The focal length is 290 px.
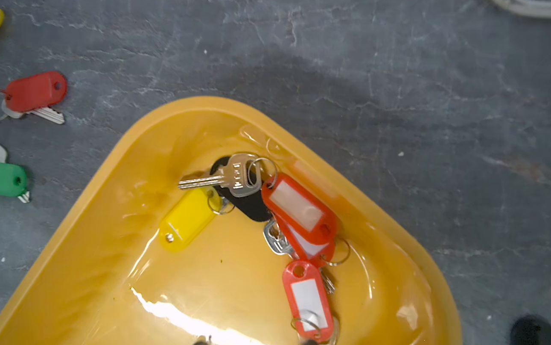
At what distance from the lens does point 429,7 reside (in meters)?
0.181

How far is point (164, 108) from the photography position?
4.79 inches

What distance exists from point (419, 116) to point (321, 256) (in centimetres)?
9.6

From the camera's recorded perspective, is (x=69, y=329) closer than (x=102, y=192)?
No

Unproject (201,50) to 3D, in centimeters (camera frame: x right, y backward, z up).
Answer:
(-5.1, -19.2, 7.5)

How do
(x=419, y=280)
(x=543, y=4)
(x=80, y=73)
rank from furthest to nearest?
1. (x=80, y=73)
2. (x=543, y=4)
3. (x=419, y=280)

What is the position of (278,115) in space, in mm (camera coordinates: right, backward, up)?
(1, -185, 34)

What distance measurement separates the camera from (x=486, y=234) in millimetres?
171

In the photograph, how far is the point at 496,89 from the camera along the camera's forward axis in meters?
0.175

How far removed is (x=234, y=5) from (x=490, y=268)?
0.214 metres

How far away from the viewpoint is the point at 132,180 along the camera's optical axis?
0.139 meters

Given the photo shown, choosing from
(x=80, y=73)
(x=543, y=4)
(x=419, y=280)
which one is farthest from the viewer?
(x=80, y=73)

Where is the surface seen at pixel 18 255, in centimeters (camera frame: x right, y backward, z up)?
(-19.0, -19.5, -5.7)

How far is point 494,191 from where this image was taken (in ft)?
0.564

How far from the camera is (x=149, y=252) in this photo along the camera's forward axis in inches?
7.16

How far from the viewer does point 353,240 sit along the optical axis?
0.169 meters

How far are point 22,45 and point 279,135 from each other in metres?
0.223

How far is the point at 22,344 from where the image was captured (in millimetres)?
141

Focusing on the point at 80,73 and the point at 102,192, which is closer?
the point at 102,192

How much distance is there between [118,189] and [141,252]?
0.211 ft

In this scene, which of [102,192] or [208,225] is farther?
[208,225]

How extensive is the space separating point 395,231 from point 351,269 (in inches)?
2.69

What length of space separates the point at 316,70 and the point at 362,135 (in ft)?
0.154
